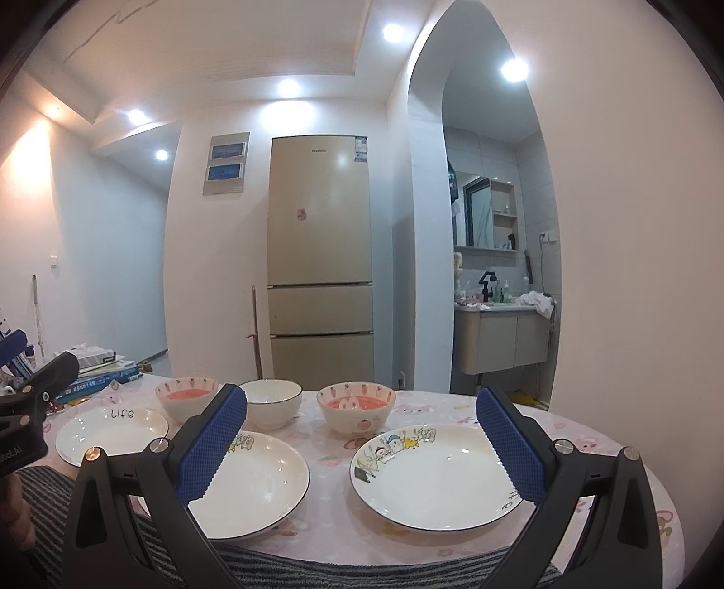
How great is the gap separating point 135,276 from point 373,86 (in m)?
3.302

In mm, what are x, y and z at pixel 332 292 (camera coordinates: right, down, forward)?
(-144, -63, 1356)

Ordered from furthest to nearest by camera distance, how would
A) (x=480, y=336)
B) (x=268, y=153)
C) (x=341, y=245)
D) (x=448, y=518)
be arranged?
(x=268, y=153) → (x=480, y=336) → (x=341, y=245) → (x=448, y=518)

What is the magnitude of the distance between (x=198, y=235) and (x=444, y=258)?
164.9cm

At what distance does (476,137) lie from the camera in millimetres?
1968

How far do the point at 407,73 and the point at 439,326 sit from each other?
64.18 inches

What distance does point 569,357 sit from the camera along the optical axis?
48.5 centimetres

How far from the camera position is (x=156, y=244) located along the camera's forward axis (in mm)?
2996

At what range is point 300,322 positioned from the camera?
4.404 ft

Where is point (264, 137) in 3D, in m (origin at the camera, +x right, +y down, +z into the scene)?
(-0.721, -1.249, 1.708)

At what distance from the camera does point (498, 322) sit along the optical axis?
157.4 cm

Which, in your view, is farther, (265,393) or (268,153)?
(268,153)

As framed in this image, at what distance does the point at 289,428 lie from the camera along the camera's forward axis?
1.338ft

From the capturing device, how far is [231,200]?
1.705 m

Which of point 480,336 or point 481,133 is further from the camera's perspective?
point 481,133

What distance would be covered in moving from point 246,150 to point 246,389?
1.908m

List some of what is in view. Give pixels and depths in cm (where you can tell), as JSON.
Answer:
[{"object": "pink table", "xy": [584, 435], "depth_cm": 29.6}, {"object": "striped cloth", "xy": [362, 572]}]

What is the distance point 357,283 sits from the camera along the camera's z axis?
137.4 cm
